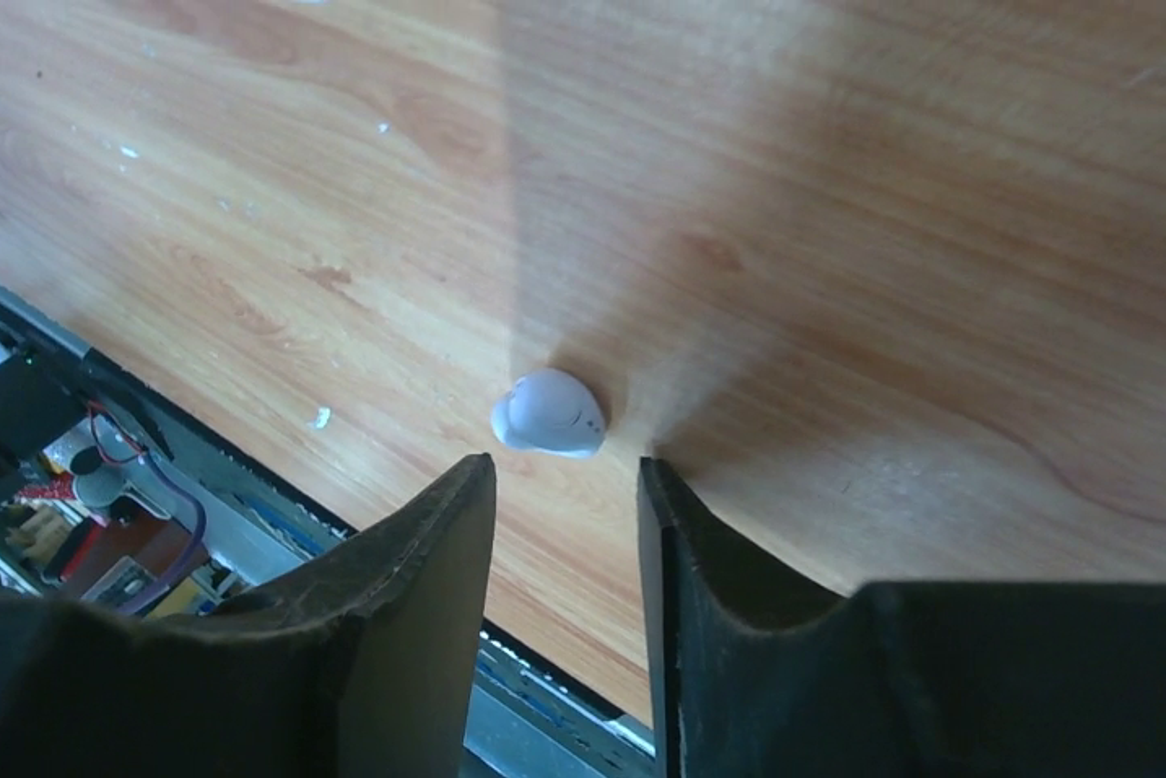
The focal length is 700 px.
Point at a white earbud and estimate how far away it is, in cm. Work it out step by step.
Location: (547, 415)
Endpoints: (498, 403), (604, 419)
Apparent size = √((604 − 498)² + (419 − 403)²) = 107 px
Actual size ≈ 2.2 cm
Distance from the camera = focal length × actual size ÷ apparent size = 700 × 2.2 ÷ 107 = 14.4 cm
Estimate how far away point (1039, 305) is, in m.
0.08
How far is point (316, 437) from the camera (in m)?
0.28
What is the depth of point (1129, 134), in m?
0.06
